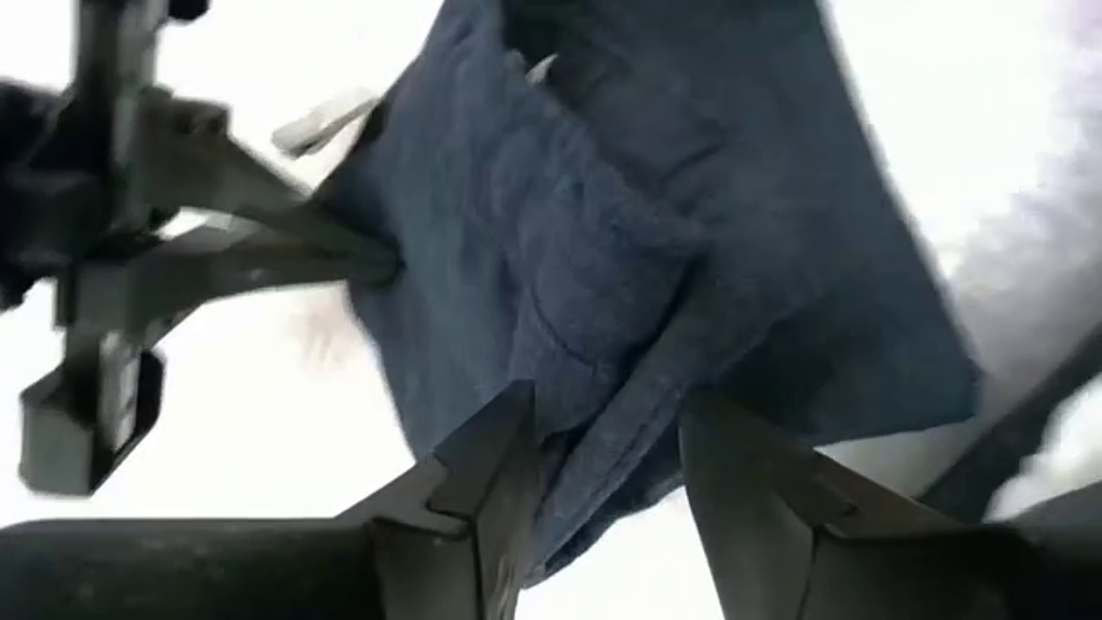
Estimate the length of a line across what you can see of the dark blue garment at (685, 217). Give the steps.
Actual size ≈ 17.0 cm
Edges: (374, 336), (869, 147)
Size in pixels = sqrt((869 - 374)^2 + (336 - 147)^2) = 530 px
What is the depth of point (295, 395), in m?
0.25
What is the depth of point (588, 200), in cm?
13.1
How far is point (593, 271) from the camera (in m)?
0.13
